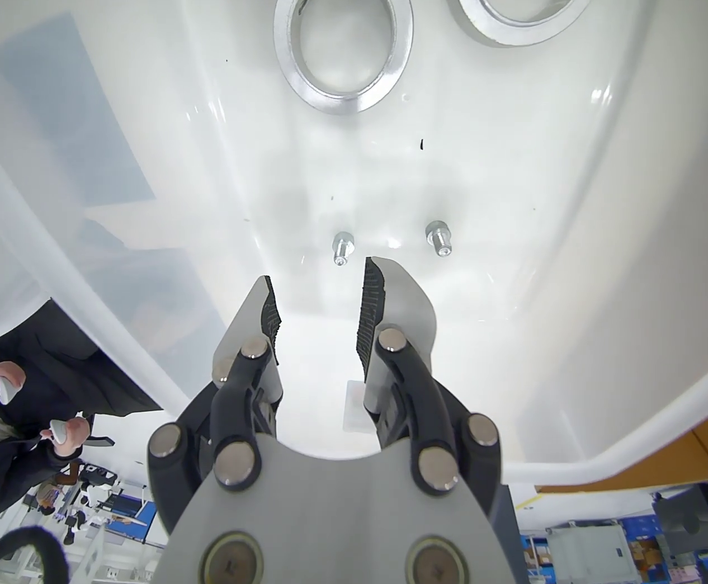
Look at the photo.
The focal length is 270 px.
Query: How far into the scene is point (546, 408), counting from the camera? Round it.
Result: 16 cm
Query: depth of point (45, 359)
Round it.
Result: 67 cm
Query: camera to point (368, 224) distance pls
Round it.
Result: 15 cm
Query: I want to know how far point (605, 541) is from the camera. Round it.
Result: 377 cm
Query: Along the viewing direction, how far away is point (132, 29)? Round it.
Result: 9 cm
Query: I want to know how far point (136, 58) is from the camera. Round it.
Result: 10 cm
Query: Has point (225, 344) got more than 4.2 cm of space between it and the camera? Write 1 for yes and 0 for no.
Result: 1
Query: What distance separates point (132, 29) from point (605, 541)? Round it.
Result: 666 cm
